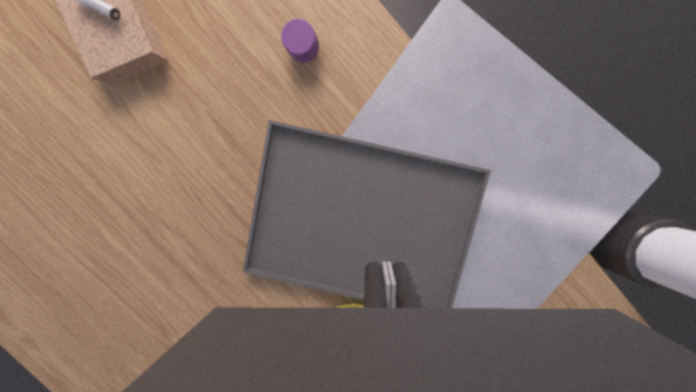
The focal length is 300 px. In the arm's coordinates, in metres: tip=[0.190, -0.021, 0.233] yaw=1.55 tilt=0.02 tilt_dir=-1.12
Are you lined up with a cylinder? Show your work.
Cylinder: at (301, 40)
Going straight down, the gripper lands at: (378, 211)
Offset right in the image ≈ -0.091 m
Offset up in the image ≈ 0.201 m
Image right, in the arm's axes = (cos(yaw), sin(yaw)) = (cos(1.55), sin(1.55)) = (0.021, 1.000)
Image up, in the arm's axes = (-sin(yaw), cos(yaw)) = (-1.000, 0.021)
Move = offset right × image right + offset up × image up = -0.091 × (0.021, 1.000) + 0.201 × (-1.000, 0.021) = (-0.203, -0.087) m
New position = tip + move = (0.190, -0.021) + (-0.203, -0.087) = (-0.013, -0.108) m
Length of the move = √((-0.203)² + (-0.087)²) = 0.221 m
Lined up (within 0.02 m)? 0.221 ≥ 0.02, so no
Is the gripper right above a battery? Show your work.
Battery: at (94, 2)
Going straight down, the gripper lands at: (378, 211)
Offset right in the image ≈ -0.316 m
Offset up in the image ≈ 0.236 m
Image right, in the arm's axes = (cos(yaw), sin(yaw)) = (cos(1.55), sin(1.55)) = (0.021, 1.000)
Image up, in the arm's axes = (-sin(yaw), cos(yaw)) = (-1.000, 0.021)
Move = offset right × image right + offset up × image up = -0.316 × (0.021, 1.000) + 0.236 × (-1.000, 0.021) = (-0.243, -0.311) m
New position = tip + move = (0.190, -0.021) + (-0.243, -0.311) = (-0.053, -0.332) m
Length of the move = √((-0.243)² + (-0.311)²) = 0.395 m
Lined up (within 0.02 m)? 0.395 ≥ 0.02, so no
